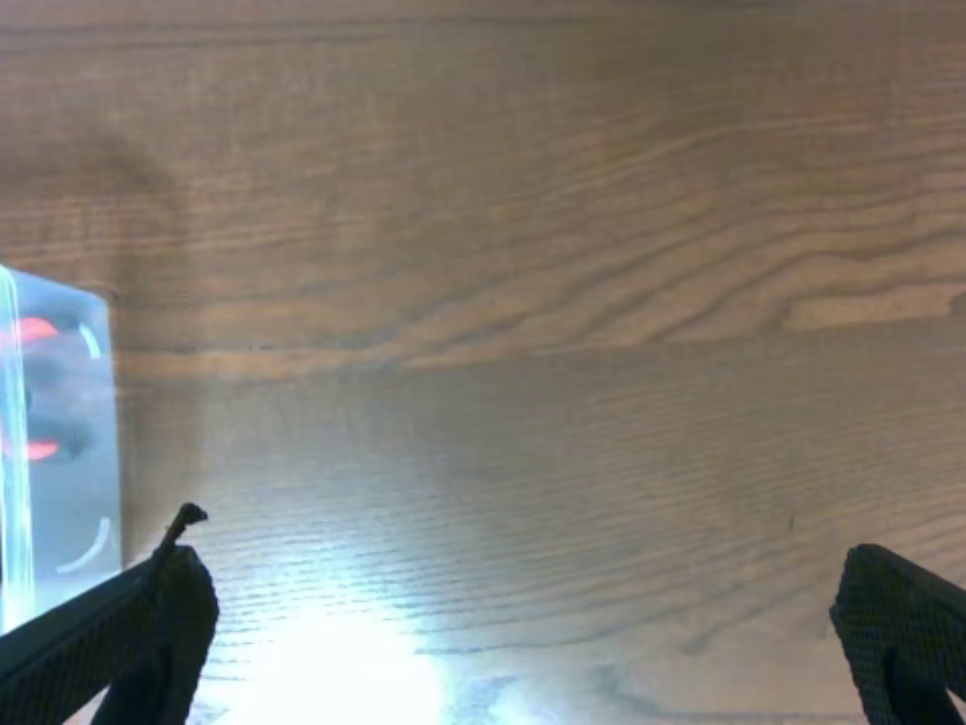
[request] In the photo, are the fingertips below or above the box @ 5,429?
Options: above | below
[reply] below
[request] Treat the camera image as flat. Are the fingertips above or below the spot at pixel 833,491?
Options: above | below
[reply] below
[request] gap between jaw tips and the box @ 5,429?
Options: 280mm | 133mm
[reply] 280mm
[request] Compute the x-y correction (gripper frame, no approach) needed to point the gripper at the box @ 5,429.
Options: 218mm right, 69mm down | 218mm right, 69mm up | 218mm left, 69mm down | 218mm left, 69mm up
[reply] 218mm left, 69mm down
